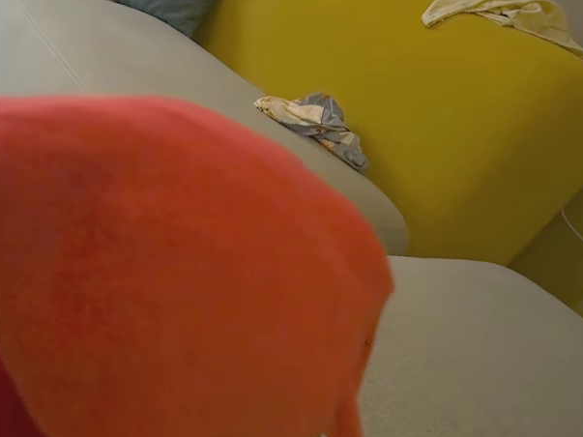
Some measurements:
- Which of point (403, 370) and point (500, 304) is at the greater distance from the camera?
= point (500, 304)
- Distance of point (498, 422) from the lens, in inches?
= 16.4
- Point to a yellow backrest. Answer "none" if you can't see it.
= (410, 95)
